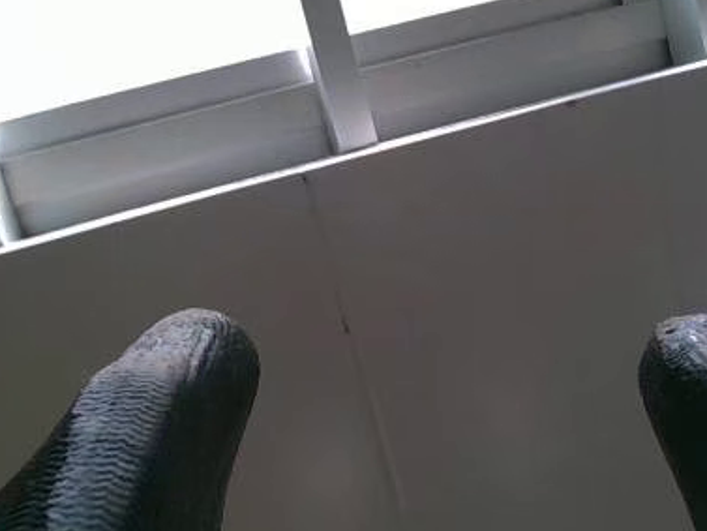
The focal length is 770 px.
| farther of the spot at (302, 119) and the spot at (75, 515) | spot at (302, 119) |
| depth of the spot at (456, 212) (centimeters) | 31 |
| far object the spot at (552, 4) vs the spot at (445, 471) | spot at (552, 4) |
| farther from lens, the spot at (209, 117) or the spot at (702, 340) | spot at (209, 117) |
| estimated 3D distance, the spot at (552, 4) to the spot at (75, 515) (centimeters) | 39 |
